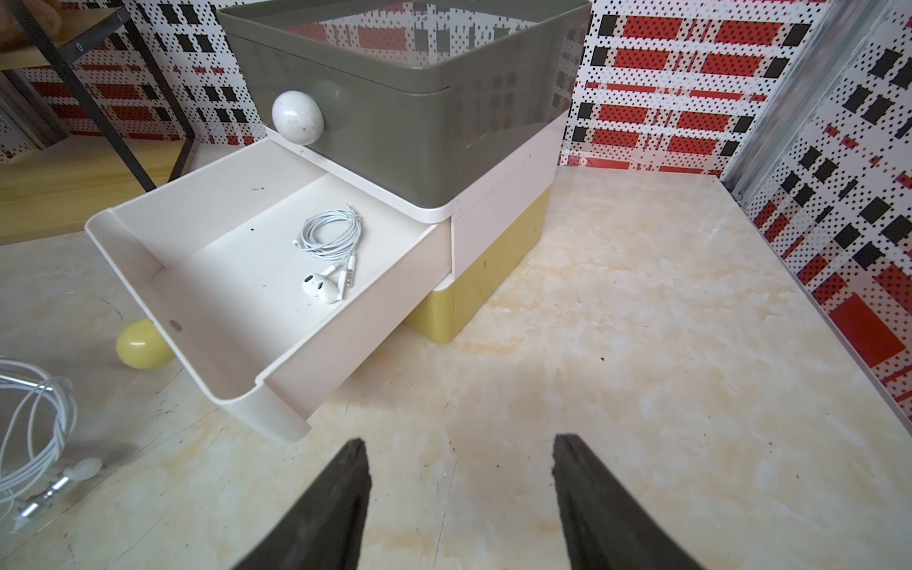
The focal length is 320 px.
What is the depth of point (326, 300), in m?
0.23
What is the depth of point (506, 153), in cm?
23.8
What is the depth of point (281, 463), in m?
0.24
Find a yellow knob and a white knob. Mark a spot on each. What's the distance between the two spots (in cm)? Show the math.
Yellow knob: pixel (144, 351), depth ≈ 18.4 cm
White knob: pixel (296, 113), depth ≈ 19.4 cm
Gap in the image plane ≈ 15.6 cm
Depth gap = 19.4 − 18.4 = 1.0 cm
Straight-line distance = √(gap in the image plane² + depth gap²) = √(15.6² + 1.0²) = 15.6 cm
